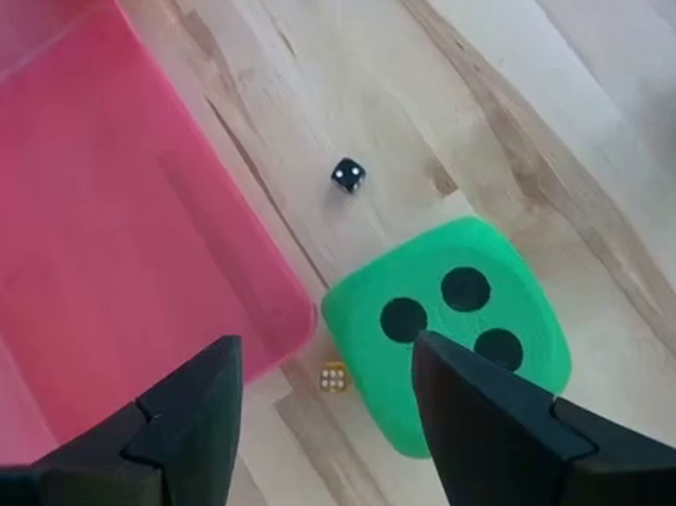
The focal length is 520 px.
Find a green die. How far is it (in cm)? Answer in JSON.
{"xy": [453, 286], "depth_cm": 19.3}
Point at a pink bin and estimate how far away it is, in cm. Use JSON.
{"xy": [57, 248], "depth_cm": 30.8}
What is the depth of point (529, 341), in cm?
18.6
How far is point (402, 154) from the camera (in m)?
0.278
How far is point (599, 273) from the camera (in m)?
0.257
